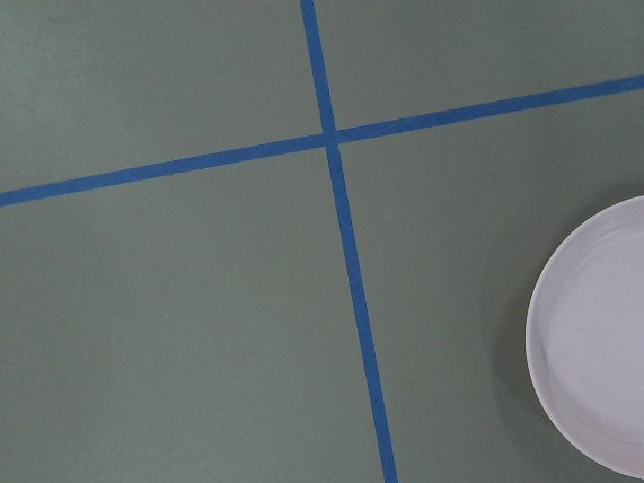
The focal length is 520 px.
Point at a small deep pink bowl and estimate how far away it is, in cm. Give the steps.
Location: (625, 316)
Edges: (623, 202), (623, 473)
Size in pixels = 473 − 202 = 271 px
True size ≈ 18.8 cm
Distance = focal length × true size / size in pixels = 520 × 18.8 / 271 = 36.1 cm
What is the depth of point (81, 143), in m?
0.396
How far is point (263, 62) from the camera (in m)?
0.390
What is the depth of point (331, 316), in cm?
39.3
